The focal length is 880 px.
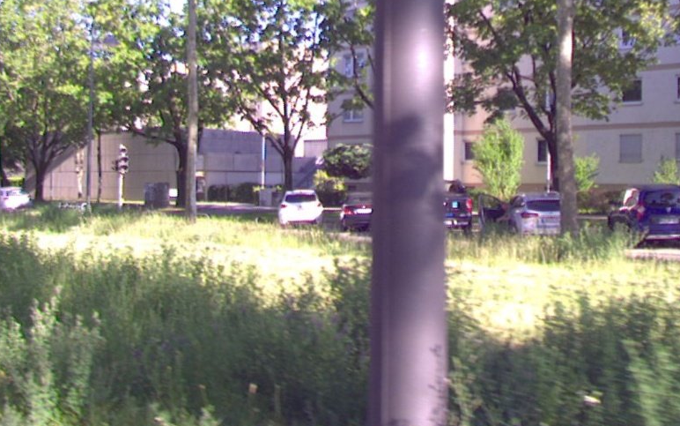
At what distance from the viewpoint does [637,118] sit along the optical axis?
42.1 metres

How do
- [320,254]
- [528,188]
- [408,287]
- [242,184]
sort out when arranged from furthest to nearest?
[242,184]
[528,188]
[320,254]
[408,287]

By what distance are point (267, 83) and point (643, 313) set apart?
38780 millimetres

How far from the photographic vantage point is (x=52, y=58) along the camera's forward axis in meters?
63.3

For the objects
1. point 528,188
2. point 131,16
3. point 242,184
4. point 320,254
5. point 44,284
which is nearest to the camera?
point 44,284

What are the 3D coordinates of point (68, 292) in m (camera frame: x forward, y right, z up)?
(8.83, -2.63, -0.74)

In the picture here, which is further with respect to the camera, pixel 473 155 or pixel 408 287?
pixel 473 155

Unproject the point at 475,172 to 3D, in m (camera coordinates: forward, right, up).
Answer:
(48.79, 7.64, 2.21)

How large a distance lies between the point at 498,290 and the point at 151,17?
40090mm

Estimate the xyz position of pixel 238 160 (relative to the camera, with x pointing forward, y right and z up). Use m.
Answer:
(66.84, -7.56, 3.89)

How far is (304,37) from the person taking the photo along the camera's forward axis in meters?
45.7

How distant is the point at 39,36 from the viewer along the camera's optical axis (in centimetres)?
6063

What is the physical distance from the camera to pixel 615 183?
43061 millimetres

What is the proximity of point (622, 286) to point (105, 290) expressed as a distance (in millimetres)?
6970

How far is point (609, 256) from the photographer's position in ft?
44.8

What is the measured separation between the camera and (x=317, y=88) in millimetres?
42473

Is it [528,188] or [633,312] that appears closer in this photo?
[633,312]

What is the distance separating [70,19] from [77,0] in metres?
5.09

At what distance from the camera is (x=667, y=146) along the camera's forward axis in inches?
1618

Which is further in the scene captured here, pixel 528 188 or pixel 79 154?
pixel 79 154

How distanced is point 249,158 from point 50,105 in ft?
63.2

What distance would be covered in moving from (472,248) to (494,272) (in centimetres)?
157

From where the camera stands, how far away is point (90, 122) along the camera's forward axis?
50.3 metres
